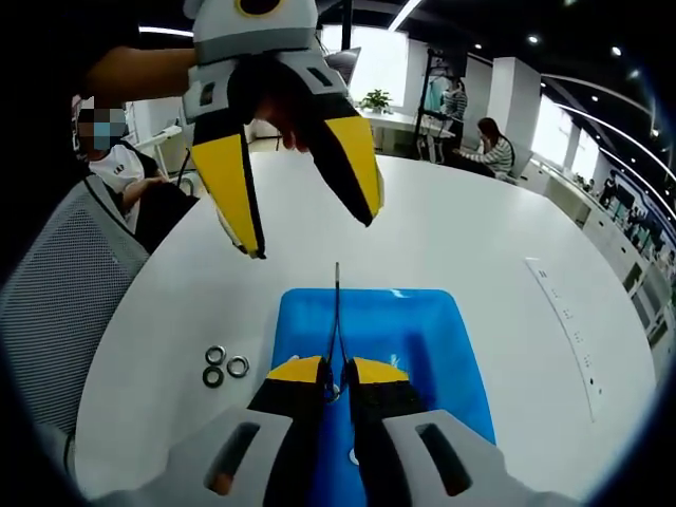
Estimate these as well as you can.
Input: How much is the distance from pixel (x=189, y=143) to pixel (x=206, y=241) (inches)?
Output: 9.1
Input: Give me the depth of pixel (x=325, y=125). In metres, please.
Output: 0.080
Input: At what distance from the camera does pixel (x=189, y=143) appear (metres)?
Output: 0.067
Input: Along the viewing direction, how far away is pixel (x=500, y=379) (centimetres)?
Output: 14.1
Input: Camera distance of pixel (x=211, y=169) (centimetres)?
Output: 6.7
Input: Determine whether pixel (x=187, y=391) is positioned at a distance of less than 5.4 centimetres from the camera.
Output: Nope
